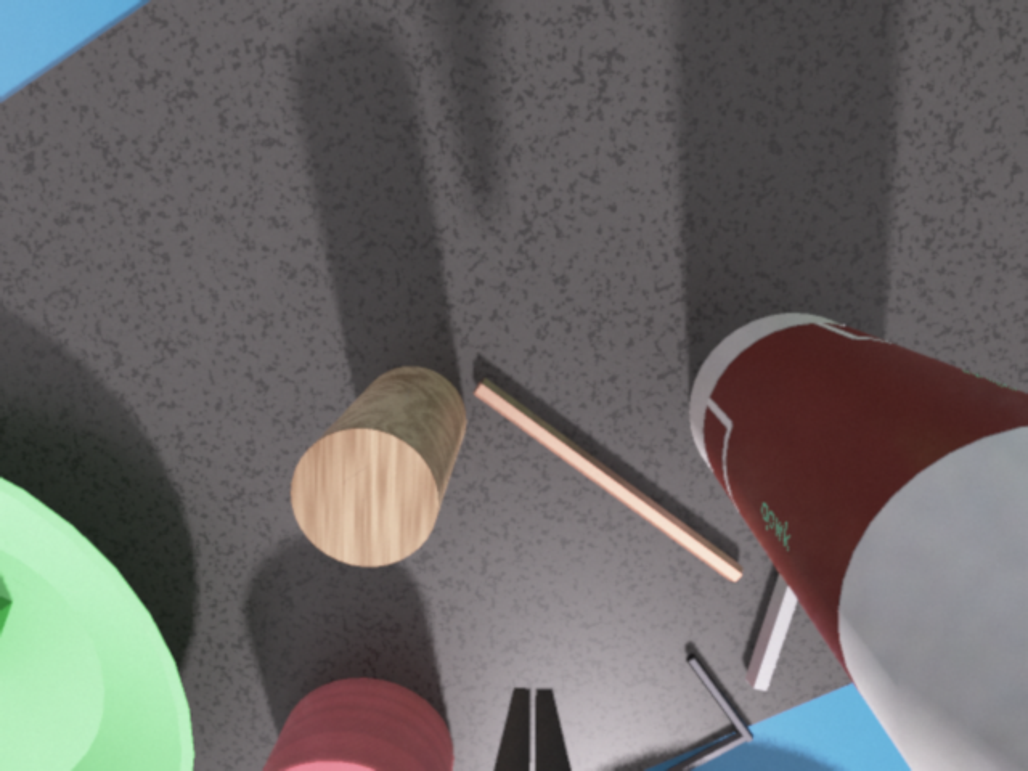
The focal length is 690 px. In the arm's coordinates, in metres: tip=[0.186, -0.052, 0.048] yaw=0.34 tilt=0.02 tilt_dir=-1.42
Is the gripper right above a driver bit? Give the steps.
Driver bit: at (607, 479)
Where the gripper would land: (534, 555)
Offset right in the picture: about 0.018 m
Offset up in the picture: about 0.024 m
Picture right, in the arm's axes = (cos(yaw), sin(yaw)) = (cos(0.34), sin(0.34)) = (0.943, 0.333)
Picture up, in the arm's axes = (-sin(yaw), cos(yaw)) = (-0.333, 0.943)
Move = offset right * picture right + offset up * picture up = 0.018 * (0.943, 0.333) + 0.024 * (-0.333, 0.943) = (0.009, 0.029) m
Goal = tip + move = (0.186, -0.052) + (0.009, 0.029) = (0.195, -0.023) m
Distance to move = sqrt(0.009^2 + 0.029^2) = 0.030 m
Lined up (within 0.02 m)? 0.030 >= 0.02, so no
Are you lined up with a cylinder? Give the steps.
Cylinder: at (381, 469)
Where the gripper would land: (534, 555)
Offset right in the picture: about -0.028 m
Offset up in the picture: about 0.044 m
Picture right, in the arm's axes = (cos(yaw), sin(yaw)) = (cos(0.34), sin(0.34)) = (0.943, 0.333)
Picture up, in the arm's axes = (-sin(yaw), cos(yaw)) = (-0.333, 0.943)
Move = offset right * picture right + offset up * picture up = -0.028 * (0.943, 0.333) + 0.044 * (-0.333, 0.943) = (-0.041, 0.032) m
Goal = tip + move = (0.186, -0.052) + (-0.041, 0.032) = (0.145, -0.020) m
Distance to move = sqrt((-0.041)^2 + 0.032^2) = 0.052 m
Lined up (within 0.02 m)? 0.052 >= 0.02, so no
